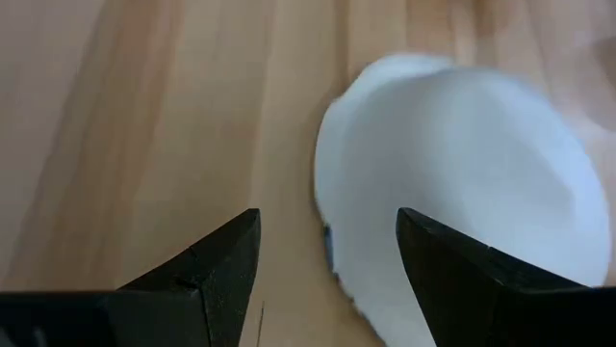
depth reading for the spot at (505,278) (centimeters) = 6.2
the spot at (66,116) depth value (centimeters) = 12.2
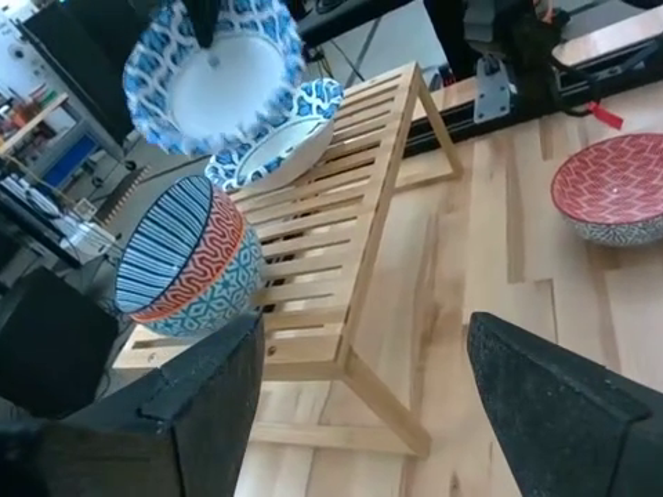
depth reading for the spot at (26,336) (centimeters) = 207.6
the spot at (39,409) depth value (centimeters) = 217.6
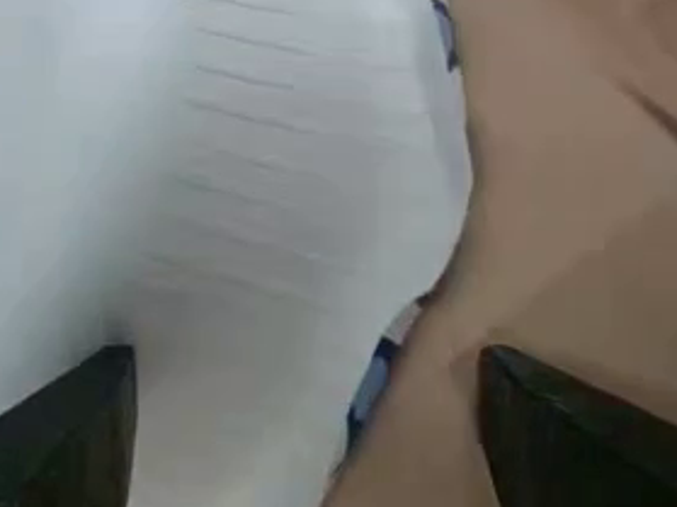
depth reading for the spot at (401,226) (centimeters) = 12.0
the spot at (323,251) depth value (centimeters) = 11.8
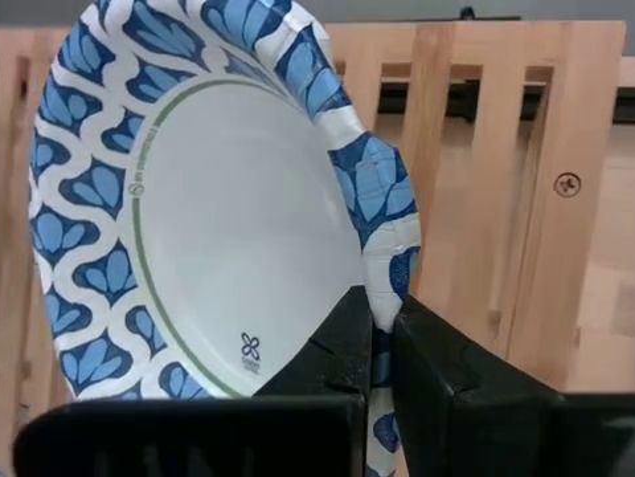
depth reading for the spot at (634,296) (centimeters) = 27.4
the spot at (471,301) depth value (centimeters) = 16.1
